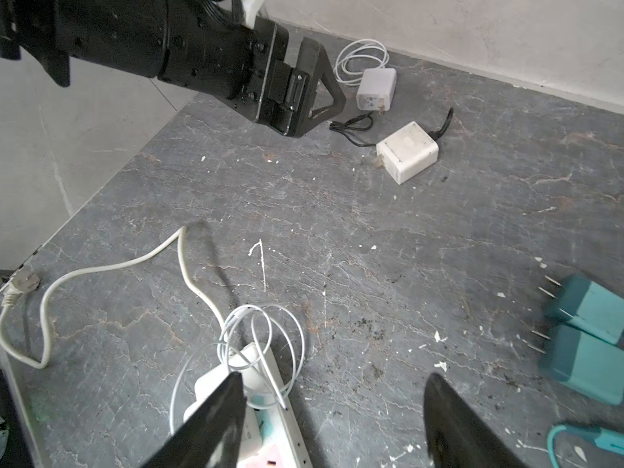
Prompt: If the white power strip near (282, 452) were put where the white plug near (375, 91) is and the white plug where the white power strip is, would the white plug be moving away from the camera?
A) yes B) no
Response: B

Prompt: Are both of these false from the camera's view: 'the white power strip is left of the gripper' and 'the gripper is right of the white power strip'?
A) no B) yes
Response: A

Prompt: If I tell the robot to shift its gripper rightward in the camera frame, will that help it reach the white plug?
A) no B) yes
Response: B

